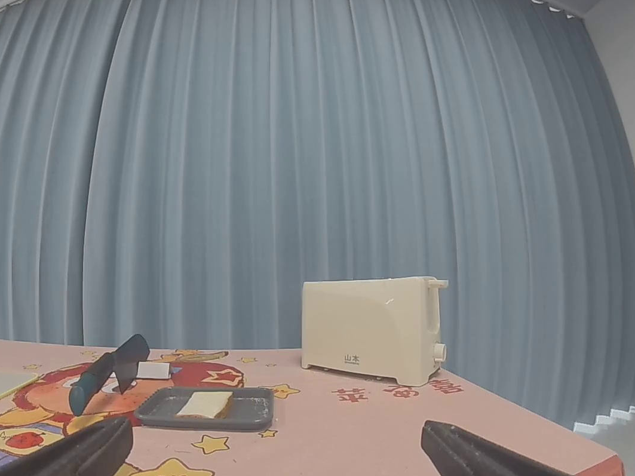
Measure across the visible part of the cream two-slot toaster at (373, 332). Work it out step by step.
Actual size ~ 14.8 cm
Opposite edges: (373, 375), (375, 279)
Size in the image = sqrt((375 - 373)**2 + (375 - 279)**2) = 96 px
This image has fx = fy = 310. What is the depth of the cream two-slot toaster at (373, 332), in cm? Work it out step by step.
Depth = focal length * actual size / size in the image = 310 * 14.8 / 96 = 47.8 cm
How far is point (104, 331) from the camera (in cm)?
121.1
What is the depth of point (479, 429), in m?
0.268
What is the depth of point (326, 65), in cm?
127.7
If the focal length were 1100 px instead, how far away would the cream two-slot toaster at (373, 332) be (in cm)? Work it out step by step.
Depth = focal length * actual size / size in the image = 1100 * 14.8 / 96 = 169.6 cm
